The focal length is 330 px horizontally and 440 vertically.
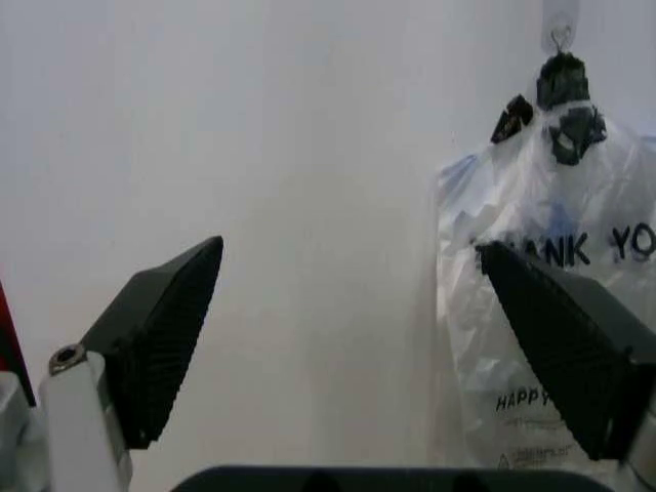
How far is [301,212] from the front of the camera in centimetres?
45.4

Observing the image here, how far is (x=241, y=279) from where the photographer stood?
0.474m

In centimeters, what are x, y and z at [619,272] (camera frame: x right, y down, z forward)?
(35.0, 2.0, 39.6)

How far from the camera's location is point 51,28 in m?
0.409

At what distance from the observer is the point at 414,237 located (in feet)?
1.506

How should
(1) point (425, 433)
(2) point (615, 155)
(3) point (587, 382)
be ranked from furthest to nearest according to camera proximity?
(1) point (425, 433)
(2) point (615, 155)
(3) point (587, 382)

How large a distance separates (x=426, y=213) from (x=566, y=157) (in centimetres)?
16.7

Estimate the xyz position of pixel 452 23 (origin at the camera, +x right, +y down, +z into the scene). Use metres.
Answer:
(0.154, -0.207, 0.405)

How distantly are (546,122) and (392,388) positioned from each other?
0.337 meters

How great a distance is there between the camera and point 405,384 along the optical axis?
504 mm

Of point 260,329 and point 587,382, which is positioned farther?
point 260,329

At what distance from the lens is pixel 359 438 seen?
52.5 centimetres

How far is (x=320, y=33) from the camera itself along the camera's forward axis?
1.340 ft

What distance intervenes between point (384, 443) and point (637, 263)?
0.376m

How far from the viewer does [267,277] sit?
47.3 centimetres

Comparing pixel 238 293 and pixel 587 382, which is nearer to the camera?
pixel 587 382

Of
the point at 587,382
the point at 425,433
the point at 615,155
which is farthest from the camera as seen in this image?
the point at 425,433

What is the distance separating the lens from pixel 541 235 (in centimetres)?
40.5

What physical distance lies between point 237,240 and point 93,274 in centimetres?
21.3

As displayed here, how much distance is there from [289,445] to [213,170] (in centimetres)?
33.7

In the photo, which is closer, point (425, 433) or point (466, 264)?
point (466, 264)

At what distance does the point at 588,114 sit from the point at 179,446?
662 millimetres

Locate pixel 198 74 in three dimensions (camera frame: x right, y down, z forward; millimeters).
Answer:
(-162, -166, 419)
